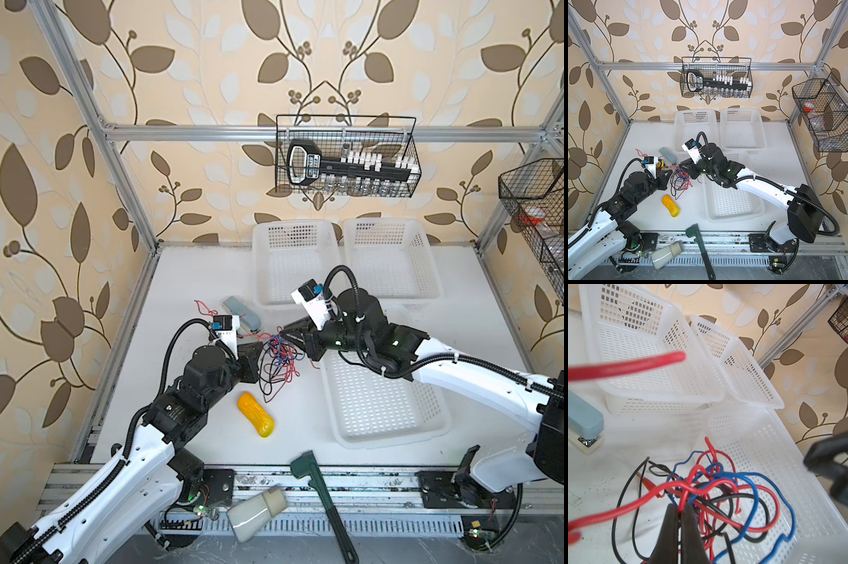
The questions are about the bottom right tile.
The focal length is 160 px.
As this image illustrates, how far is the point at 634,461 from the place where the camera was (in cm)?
26.3

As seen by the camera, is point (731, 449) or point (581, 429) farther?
point (731, 449)

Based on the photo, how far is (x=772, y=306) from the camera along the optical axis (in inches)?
25.39

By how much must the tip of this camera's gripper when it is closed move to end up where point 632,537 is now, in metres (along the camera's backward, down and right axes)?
(-0.115, 0.100, -0.090)

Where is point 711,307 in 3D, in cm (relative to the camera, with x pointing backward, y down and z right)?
(-54.2, -37.0, 0.8)

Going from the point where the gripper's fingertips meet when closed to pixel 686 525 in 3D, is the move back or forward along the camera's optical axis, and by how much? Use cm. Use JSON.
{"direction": "back", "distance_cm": 1.9}

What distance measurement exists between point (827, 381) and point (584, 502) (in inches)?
34.07

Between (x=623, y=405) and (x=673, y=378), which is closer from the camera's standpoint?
(x=623, y=405)

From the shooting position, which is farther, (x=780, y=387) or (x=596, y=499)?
(x=780, y=387)

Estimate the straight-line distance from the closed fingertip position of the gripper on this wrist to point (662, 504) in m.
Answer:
0.19

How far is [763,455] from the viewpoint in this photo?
451 millimetres

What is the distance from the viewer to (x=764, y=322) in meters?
0.69

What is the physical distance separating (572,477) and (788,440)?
449mm

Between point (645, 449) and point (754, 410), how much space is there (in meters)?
0.29

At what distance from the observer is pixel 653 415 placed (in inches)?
13.32

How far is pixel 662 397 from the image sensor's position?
0.784ft

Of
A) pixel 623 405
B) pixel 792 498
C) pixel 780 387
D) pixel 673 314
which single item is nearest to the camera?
pixel 623 405

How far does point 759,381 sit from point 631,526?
1.807 feet

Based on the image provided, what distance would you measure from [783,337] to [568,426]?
89.2cm

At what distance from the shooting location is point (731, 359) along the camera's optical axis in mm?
673

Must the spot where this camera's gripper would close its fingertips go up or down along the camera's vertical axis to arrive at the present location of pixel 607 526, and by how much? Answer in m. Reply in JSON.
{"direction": "down", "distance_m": 0.083}

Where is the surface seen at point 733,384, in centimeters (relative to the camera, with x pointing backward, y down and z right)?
(-65.1, -14.5, 9.4)

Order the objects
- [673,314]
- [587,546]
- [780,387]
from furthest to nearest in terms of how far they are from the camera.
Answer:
[780,387] > [673,314] > [587,546]

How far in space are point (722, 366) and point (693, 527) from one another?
675 mm

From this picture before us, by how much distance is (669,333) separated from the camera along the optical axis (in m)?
0.48

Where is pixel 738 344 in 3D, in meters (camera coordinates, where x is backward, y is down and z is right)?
(-0.656, -0.296, 0.115)

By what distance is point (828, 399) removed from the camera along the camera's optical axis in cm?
71.6
